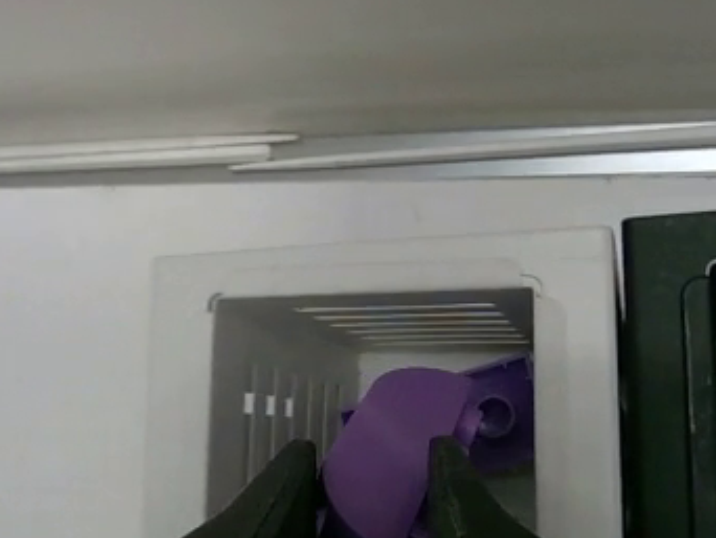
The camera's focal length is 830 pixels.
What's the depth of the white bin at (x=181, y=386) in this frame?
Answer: 0.192 m
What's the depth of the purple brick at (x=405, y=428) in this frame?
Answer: 0.153 m
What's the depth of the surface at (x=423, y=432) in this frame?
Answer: 0.152 m
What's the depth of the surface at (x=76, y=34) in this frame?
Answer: 0.307 m
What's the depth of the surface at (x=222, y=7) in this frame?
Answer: 0.279 m
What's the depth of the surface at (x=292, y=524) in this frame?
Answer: 0.109 m
